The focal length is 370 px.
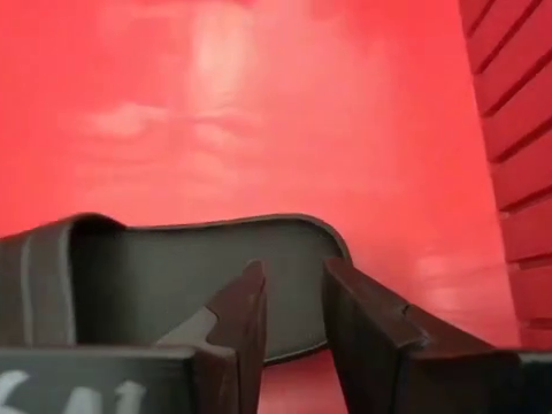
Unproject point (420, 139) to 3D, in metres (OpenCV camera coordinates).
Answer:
(0.096, -0.045, 0.253)

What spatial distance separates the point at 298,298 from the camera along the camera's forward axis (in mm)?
211

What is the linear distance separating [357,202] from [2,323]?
21.3cm

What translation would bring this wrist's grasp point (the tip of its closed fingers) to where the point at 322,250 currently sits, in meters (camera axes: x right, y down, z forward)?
(0.020, 0.005, 0.106)

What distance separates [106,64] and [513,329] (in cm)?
33.8

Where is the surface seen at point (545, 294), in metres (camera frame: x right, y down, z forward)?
(0.143, 0.047, 0.201)

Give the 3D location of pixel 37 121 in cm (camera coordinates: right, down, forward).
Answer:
(-18.9, -6.8, 28.6)

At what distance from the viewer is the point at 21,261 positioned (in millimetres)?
193

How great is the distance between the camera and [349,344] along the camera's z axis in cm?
8.1

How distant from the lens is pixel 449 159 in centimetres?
24.7

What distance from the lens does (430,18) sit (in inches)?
10.94

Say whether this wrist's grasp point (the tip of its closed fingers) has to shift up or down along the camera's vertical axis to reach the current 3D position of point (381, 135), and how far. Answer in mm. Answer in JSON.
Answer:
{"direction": "up", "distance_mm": 69}

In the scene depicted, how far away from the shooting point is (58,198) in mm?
266

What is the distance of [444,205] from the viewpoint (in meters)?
0.240

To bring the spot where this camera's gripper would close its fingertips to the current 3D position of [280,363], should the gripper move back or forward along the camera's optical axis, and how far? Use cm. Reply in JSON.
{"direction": "forward", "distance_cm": 9.3}

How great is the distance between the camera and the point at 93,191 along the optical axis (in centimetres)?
26.4

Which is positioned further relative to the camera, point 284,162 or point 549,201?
point 284,162

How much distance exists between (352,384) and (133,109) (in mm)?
259

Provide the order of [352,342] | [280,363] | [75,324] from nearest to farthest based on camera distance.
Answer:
[352,342]
[75,324]
[280,363]

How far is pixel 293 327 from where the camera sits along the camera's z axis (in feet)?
0.680

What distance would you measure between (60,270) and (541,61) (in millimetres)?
274

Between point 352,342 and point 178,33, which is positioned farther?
point 178,33

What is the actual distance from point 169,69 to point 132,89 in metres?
0.032

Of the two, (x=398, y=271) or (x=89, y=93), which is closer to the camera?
(x=398, y=271)

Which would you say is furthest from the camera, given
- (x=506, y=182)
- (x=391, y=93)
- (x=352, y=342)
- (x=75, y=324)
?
(x=391, y=93)

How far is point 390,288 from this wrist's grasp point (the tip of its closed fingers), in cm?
13.7
